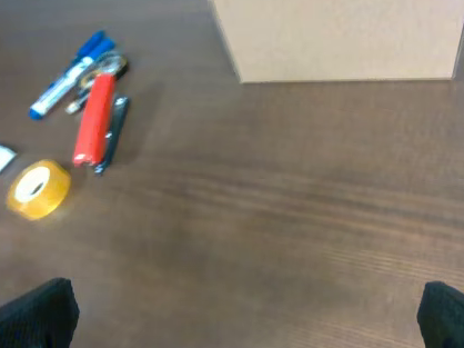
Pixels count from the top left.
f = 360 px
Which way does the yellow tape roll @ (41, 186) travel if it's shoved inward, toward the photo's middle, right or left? right
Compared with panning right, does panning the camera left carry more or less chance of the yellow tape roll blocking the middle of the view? more
